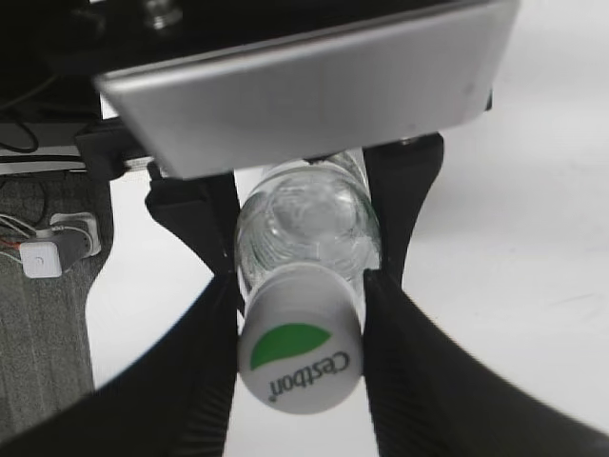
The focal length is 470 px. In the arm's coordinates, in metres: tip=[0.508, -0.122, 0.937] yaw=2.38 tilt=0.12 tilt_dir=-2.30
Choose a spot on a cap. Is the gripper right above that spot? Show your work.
Cap: pixel (299, 362)
Spot straight below the gripper: (302, 309)
Offset right in the image ≈ -0.001 m
Offset up in the image ≈ -0.004 m
Image right, in the arm's axes = (cos(yaw), sin(yaw)) = (cos(2.38), sin(2.38)) = (-0.724, 0.690)
Image up, in the arm's axes = (-sin(yaw), cos(yaw)) = (-0.690, -0.724)
Move = offset right * image right + offset up * image up = -0.001 * (-0.724, 0.690) + (-0.004) * (-0.690, -0.724) = (0.003, 0.002) m
New position = tip + move = (0.508, -0.122) + (0.003, 0.002) = (0.511, -0.120) m
Distance to move = sqrt(0.003^2 + 0.002^2) = 0.004 m
Lined up (within 0.02 m)? 0.004 < 0.02, so yes
